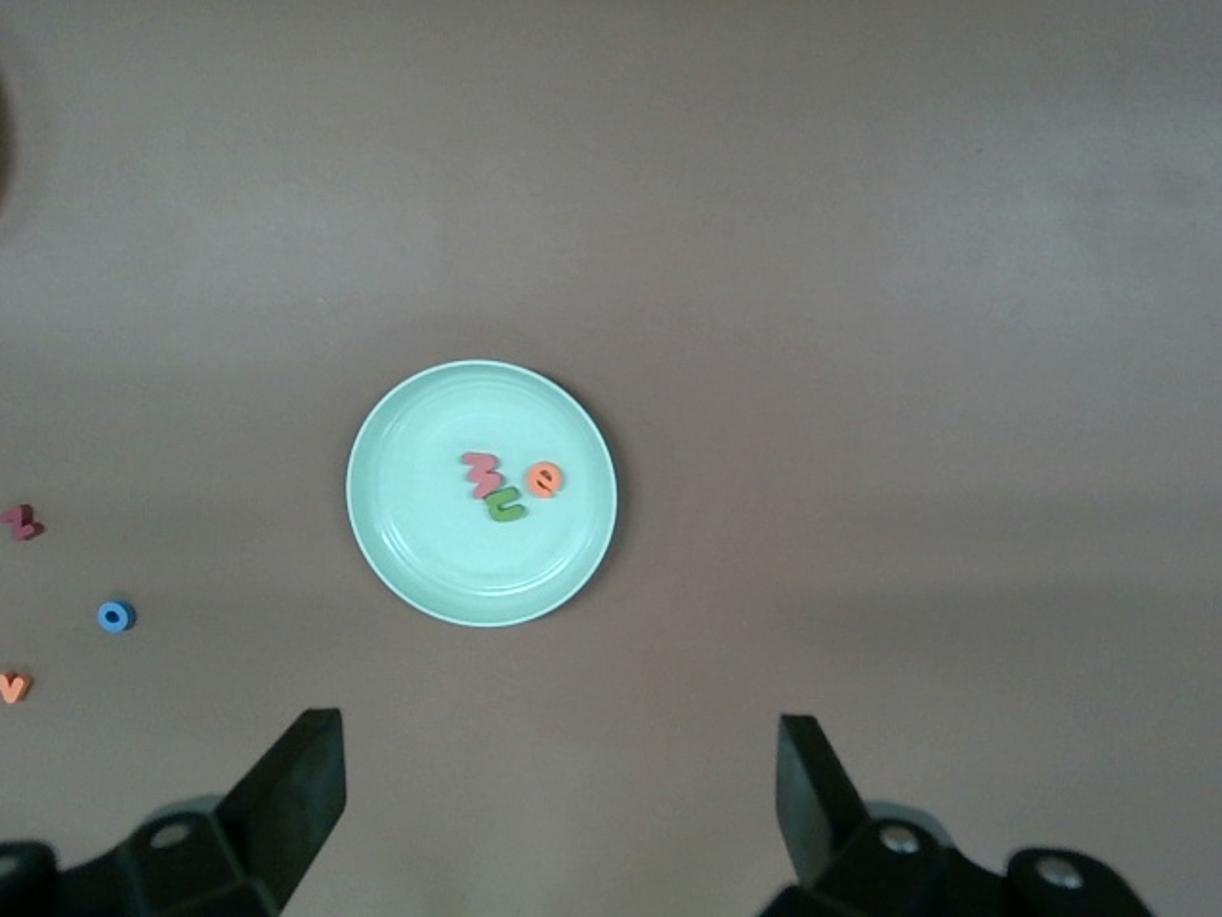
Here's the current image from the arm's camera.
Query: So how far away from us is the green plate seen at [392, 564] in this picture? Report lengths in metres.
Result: 0.562 m
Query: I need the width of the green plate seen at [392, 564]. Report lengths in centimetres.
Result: 20.0 cm
